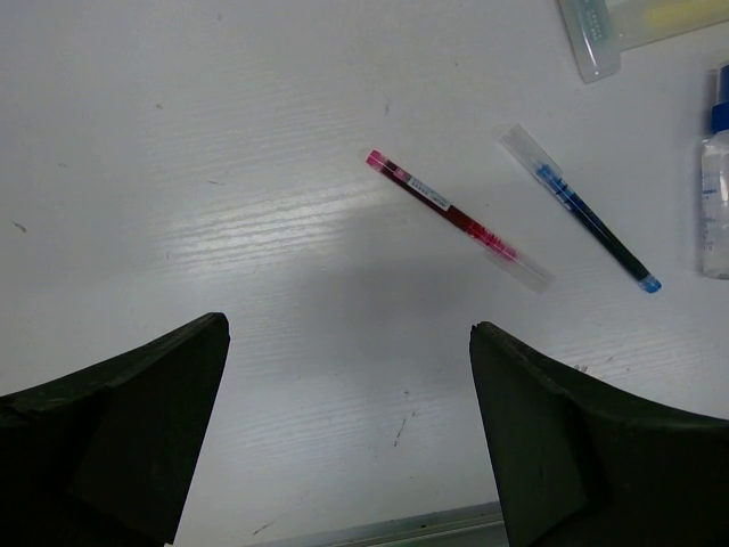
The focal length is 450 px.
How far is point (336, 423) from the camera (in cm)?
29.9
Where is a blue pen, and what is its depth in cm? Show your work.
Pixel: (517, 141)
Edges: (508, 131), (659, 288)
Span in pixels = √((659 − 508)² + (288 − 131)²) = 218 px
True span ≈ 14.2 cm
Distance = focal length × true span ÷ span in pixels = 450 × 14.2 ÷ 218 = 29.3 cm
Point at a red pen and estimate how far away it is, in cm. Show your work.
Pixel: (505, 255)
Edges: (369, 157), (546, 285)
Span in pixels = √((546 − 369)² + (285 − 157)²) = 218 px
True span ≈ 14.1 cm
Distance = focal length × true span ÷ span in pixels = 450 × 14.1 ÷ 218 = 29.1 cm
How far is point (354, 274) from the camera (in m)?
0.29
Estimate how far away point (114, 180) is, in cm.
27.9
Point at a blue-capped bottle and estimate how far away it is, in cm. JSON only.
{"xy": [714, 162], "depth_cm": 28.5}
